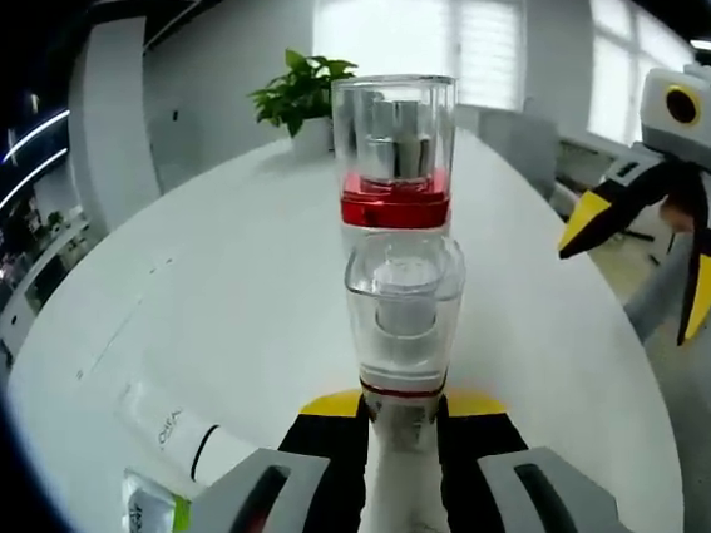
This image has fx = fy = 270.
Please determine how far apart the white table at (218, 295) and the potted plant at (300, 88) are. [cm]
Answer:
70.7 cm
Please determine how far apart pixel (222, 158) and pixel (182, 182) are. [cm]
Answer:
70.9 cm
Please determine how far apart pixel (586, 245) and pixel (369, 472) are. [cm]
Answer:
18.0 cm
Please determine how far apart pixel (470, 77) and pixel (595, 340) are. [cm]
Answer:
213.8 cm
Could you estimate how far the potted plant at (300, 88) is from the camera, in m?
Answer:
0.672 m
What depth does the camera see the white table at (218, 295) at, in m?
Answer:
0.260 m
